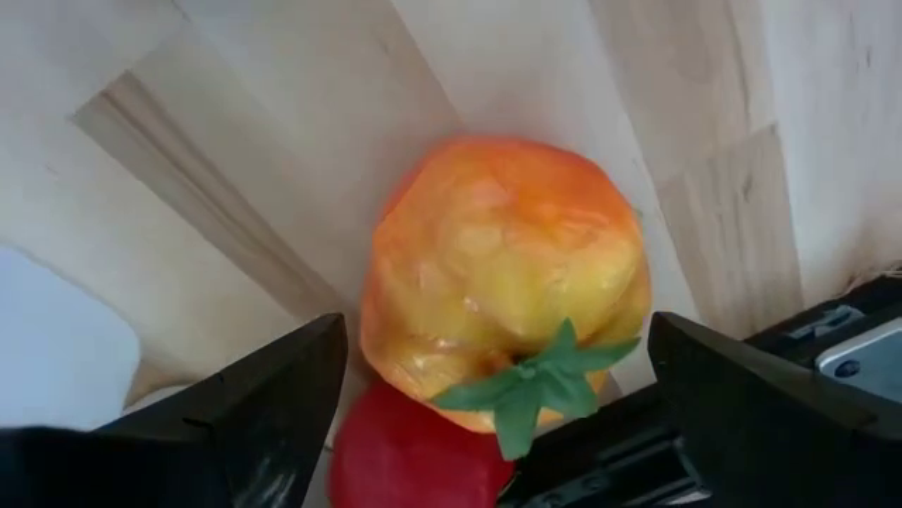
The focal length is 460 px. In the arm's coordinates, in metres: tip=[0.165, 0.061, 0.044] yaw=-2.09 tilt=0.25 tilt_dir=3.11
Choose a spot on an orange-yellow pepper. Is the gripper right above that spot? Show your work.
Orange-yellow pepper: at (509, 288)
Where the gripper would land: (498, 324)
Offset right in the image: about 0.003 m
Offset up in the image: about 0.010 m
Image right, in the arm's axes = (cos(yaw), sin(yaw)) = (cos(-2.09), sin(-2.09)) = (-0.496, -0.868)
Image up, in the arm's axes = (-sin(yaw), cos(yaw)) = (0.868, -0.496)
Move = offset right * image right + offset up * image up = 0.003 * (-0.496, -0.868) + 0.010 * (0.868, -0.496) = (0.007, -0.008) m
New position = tip + move = (0.165, 0.061) + (0.007, -0.008) = (0.172, 0.053) m
Length of the move = sqrt(0.007^2 + (-0.008)^2) = 0.011 m
Lined up (within 0.02 m)? 0.011 < 0.02, so yes
